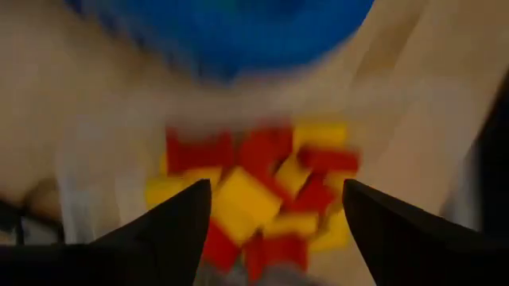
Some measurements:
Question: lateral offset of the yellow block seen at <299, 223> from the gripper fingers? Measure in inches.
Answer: right 1.4 in

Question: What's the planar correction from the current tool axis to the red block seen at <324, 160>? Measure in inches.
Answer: right 2.3 in; down 2.0 in

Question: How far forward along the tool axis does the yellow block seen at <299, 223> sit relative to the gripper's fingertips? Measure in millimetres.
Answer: about 138 mm

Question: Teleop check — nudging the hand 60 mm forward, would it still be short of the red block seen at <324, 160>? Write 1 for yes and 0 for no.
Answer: 1

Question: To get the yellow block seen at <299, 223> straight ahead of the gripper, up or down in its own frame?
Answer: down

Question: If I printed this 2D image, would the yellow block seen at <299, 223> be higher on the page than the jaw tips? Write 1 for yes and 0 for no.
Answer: 0

